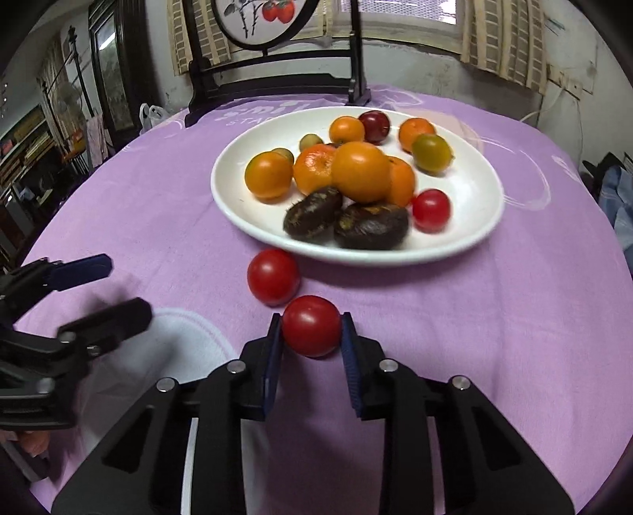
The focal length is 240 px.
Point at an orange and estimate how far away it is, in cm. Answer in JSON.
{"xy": [361, 170], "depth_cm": 12.4}
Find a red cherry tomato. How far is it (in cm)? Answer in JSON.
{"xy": [311, 321], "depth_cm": 10.4}
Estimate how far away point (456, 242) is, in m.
0.115
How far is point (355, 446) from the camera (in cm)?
8.9
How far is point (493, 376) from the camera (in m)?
0.096
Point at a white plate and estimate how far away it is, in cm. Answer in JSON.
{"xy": [471, 183], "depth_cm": 18.6}
